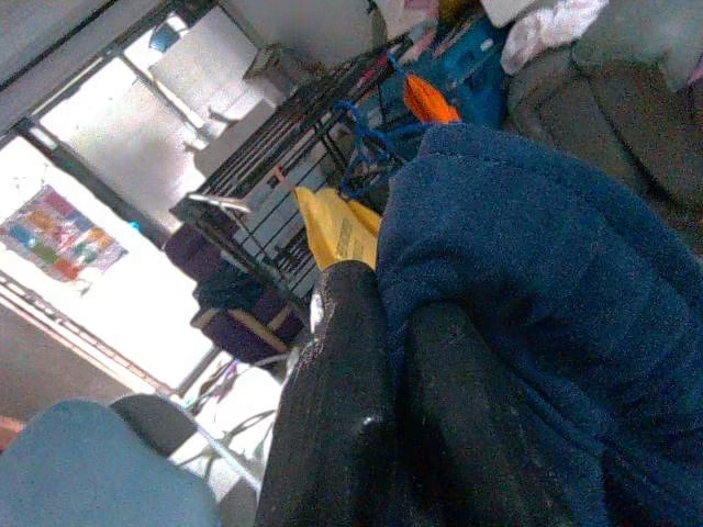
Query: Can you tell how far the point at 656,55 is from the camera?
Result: around 835 millimetres
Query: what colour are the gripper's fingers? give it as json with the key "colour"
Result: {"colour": "black"}
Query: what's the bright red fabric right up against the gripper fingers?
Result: the fabric against the gripper fingers is actually dark blue, not red.
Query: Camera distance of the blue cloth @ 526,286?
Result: around 78 millimetres
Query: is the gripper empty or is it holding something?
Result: holding some fabric
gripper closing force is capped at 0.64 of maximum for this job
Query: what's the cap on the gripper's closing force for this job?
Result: the closing force is capped at 0.64 of maximum.
